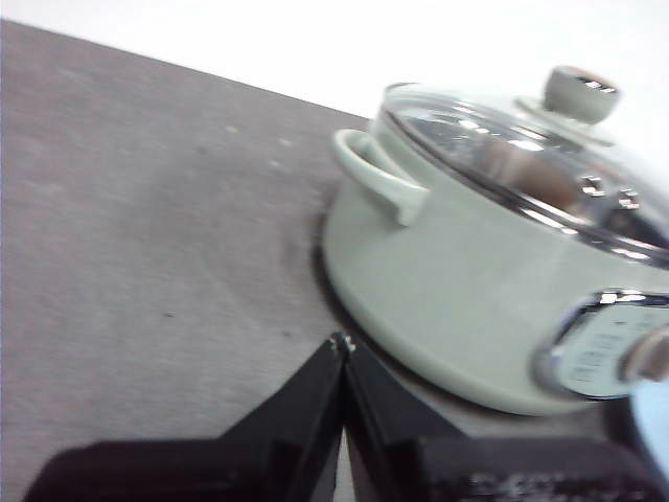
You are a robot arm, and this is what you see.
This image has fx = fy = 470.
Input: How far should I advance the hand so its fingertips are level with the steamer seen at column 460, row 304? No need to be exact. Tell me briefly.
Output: About 117 millimeters.
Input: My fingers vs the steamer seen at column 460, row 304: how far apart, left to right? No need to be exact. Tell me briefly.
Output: Looks like 64 millimeters to the right.
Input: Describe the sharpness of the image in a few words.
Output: Soft and slightly blurry.
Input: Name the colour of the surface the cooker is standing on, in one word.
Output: Grey
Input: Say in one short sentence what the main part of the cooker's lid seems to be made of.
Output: It seems to be made of clear glass.
